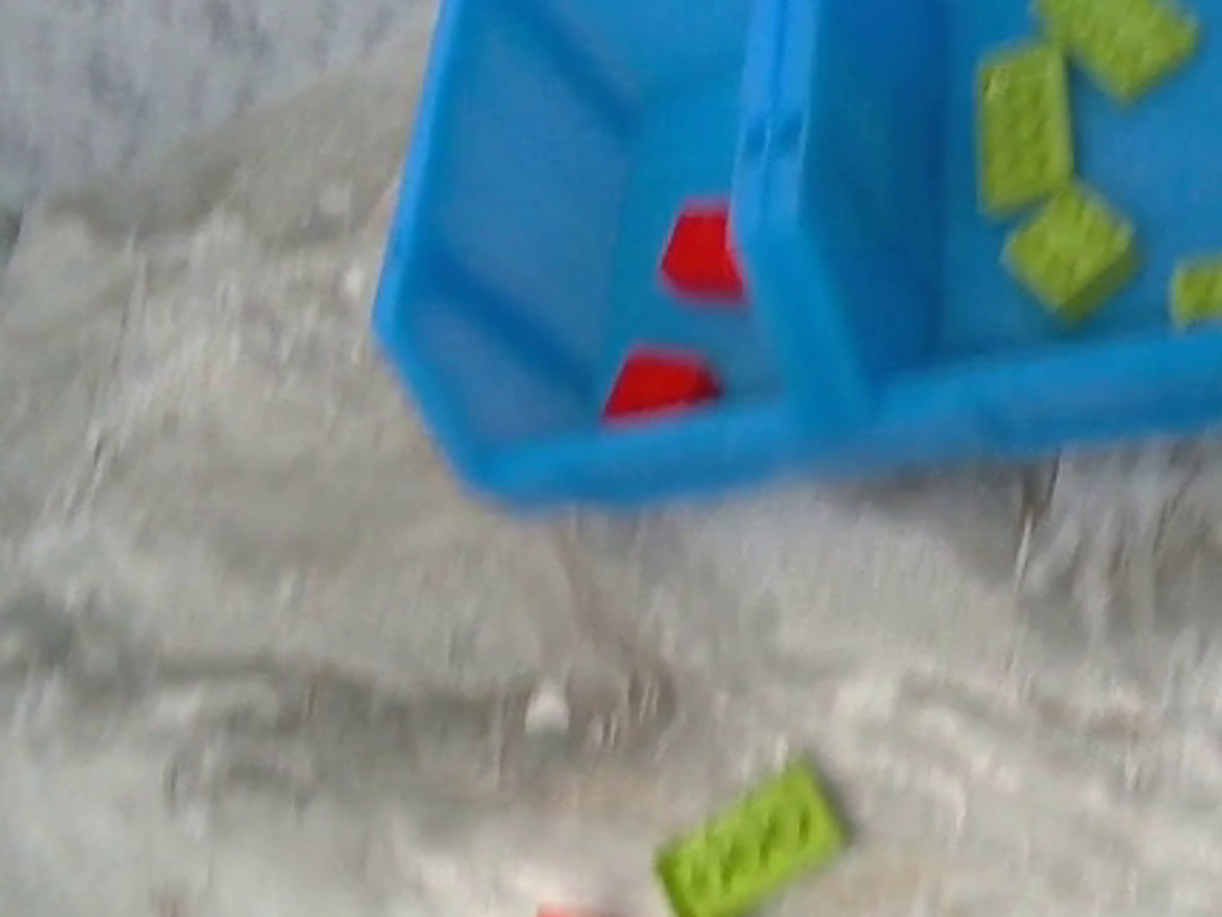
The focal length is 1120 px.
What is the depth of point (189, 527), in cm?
58.4
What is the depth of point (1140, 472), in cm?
35.3
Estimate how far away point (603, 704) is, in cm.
42.4
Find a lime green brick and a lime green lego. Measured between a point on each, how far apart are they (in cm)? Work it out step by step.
Lime green brick: at (778, 832), depth ~ 36.4 cm
Lime green lego: at (1120, 24), depth ~ 39.1 cm
Gap in the image plane ~ 30.6 cm
Depth gap = 39.1 - 36.4 = 2.7 cm
Distance = sqrt(gap in the image plane**2 + depth gap**2) = sqrt(30.6**2 + 2.7**2) = 30.7 cm
